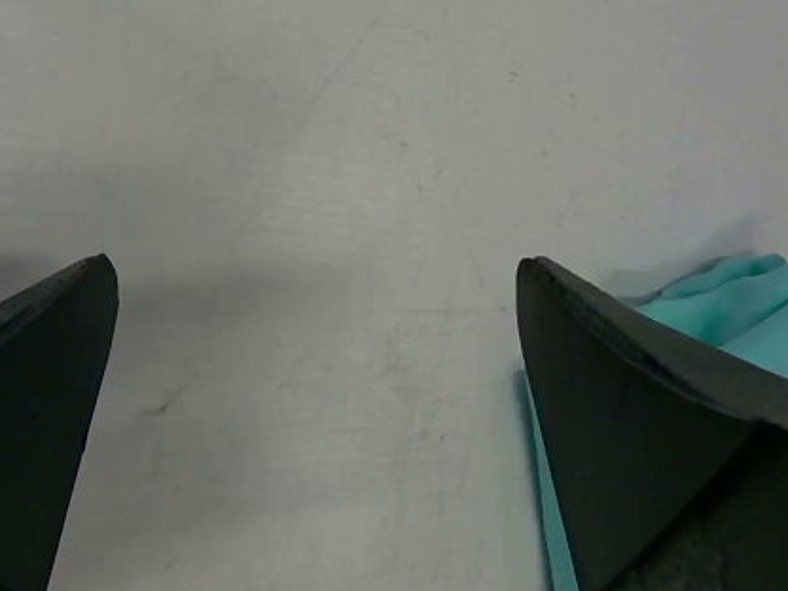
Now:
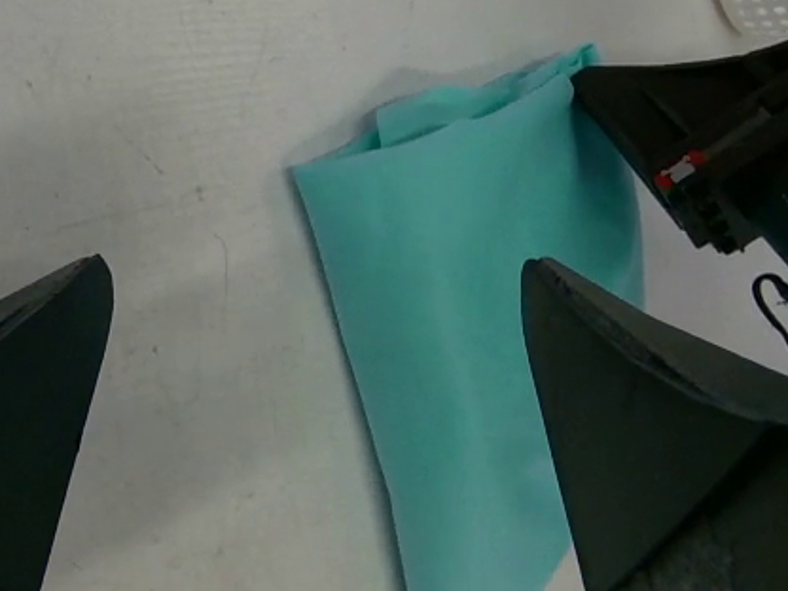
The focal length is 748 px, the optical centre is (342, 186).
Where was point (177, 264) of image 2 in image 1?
[474, 366]
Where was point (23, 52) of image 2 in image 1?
[422, 160]
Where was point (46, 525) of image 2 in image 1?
on the gripper
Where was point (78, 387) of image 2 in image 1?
on the gripper
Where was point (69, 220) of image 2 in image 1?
[416, 306]
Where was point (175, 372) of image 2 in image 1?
[450, 461]
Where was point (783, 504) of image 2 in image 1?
on the gripper
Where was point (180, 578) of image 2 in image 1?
out of view
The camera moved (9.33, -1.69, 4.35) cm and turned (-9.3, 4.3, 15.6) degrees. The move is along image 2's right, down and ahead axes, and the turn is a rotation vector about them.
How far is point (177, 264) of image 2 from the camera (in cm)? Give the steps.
In image 1: (474, 366)
Lens distortion: small
With the camera's turn undone = (474, 366) rotated by (9.3, -4.3, -15.6) degrees = (441, 208)
Shift in x = 441 - 177 = 264 px
Pixels from centre = 441 - 342 = 99 px
Depth = (focal length × move right - pixels from centre × move ahead) / shift = (748 × 9.33 - 99 × 4.35) / 264 = (6978.84 - 430.65) / 264 = 6548.19 / 264 = 24.8 cm
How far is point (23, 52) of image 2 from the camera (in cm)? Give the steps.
In image 1: (422, 160)
Lens distortion: small
With the camera's turn undone = (422, 160) rotated by (9.3, -4.3, -15.6) degrees = (340, 25)
Shift in x = 340 - 23 = 317 px
Pixels from centre = 340 - 342 = -2 px
Depth = (focal length × move right - pixels from centre × move ahead) / shift = (748 × 9.33 - (-2) × 4.35) / 317 = (6978.84 - (-8.7)) / 317 = 6987.54 / 317 = 22.0 cm
